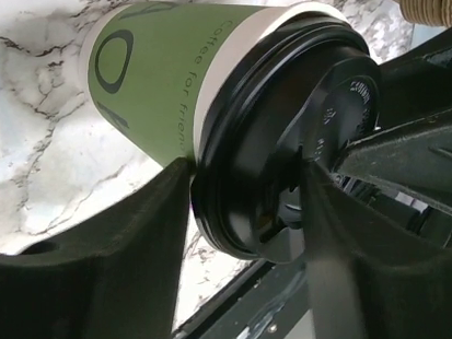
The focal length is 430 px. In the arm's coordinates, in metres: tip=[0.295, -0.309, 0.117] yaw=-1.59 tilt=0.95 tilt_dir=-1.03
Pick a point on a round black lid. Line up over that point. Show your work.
Round black lid: pixel (270, 131)
Where the gripper would land: (243, 168)
Offset right in the picture ≈ -0.007 m (measured in the arm's xy plane; from this camera angle, the point appears right of the landing spot)
Offset up in the picture ≈ 0.023 m
Picture right, in the arm's axes = (cos(yaw), sin(yaw)) = (cos(-1.59), sin(-1.59)) = (-0.019, -1.000)
Picture up, in the arm's axes = (-sin(yaw), cos(yaw)) = (1.000, -0.019)
Move = offset right · picture right + offset up · picture up = -0.007 · (-0.019, -1.000) + 0.023 · (1.000, -0.019) = (0.023, 0.007) m
New position = tip + move = (0.295, -0.309) + (0.023, 0.007) = (0.318, -0.302) m
Length of the move = √(0.023² + 0.007²) = 0.024 m
Already lined up (within 0.02 m)? 0.024 ≥ 0.02, so no
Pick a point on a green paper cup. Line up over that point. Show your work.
Green paper cup: pixel (166, 82)
Where the gripper would land: (243, 168)
Offset right in the picture ≈ -0.010 m
Offset up in the picture ≈ 0.029 m
Picture right, in the arm's axes = (cos(yaw), sin(yaw)) = (cos(-1.59), sin(-1.59)) = (-0.019, -1.000)
Picture up, in the arm's axes = (-sin(yaw), cos(yaw)) = (1.000, -0.019)
Move = offset right · picture right + offset up · picture up = -0.010 · (-0.019, -1.000) + 0.029 · (1.000, -0.019) = (0.029, 0.009) m
New position = tip + move = (0.295, -0.309) + (0.029, 0.009) = (0.324, -0.300) m
Length of the move = √(0.029² + 0.009²) = 0.030 m
Already lined up (within 0.02 m)? 0.030 ≥ 0.02, so no
